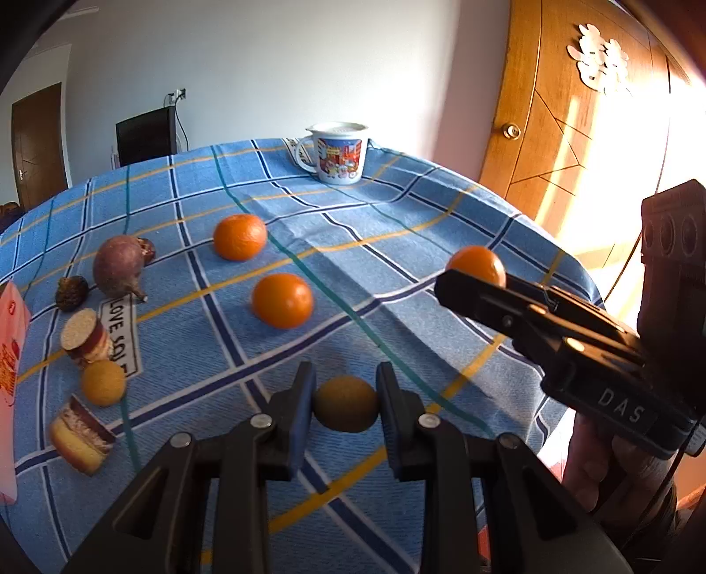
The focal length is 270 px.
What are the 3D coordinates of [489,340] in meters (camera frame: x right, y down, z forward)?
(0.107, 0.029, 0.179)

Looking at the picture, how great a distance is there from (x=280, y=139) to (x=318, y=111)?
2.504ft

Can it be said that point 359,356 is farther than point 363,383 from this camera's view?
Yes

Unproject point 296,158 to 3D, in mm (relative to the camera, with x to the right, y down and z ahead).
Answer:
(-83, -244, 407)

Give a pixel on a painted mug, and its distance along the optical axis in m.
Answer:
[338, 152], 0.372 m

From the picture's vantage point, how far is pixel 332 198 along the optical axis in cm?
34.9

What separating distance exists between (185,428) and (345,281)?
5.86 inches

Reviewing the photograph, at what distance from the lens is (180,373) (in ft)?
0.426

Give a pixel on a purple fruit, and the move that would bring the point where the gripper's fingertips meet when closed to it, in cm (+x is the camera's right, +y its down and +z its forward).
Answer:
[118,265], offset (-16.6, -6.2, 1.5)

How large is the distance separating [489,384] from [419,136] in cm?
108.3

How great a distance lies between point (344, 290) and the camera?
0.646 ft

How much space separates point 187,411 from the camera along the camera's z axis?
4.48 inches

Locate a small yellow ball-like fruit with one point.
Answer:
(104, 381)

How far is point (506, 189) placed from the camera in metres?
0.793

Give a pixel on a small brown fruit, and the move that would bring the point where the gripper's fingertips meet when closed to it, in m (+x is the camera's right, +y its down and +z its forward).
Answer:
(347, 403), offset (0.001, 0.005, -0.031)

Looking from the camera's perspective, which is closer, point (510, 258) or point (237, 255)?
point (237, 255)

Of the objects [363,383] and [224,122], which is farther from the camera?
[224,122]

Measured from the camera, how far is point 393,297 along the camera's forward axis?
20.1 centimetres

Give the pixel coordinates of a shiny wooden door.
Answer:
(565,118)

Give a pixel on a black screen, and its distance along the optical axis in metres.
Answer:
(145, 134), 1.088 metres

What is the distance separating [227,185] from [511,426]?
43.9 cm

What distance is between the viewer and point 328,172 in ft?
1.324

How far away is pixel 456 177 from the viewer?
0.358 m
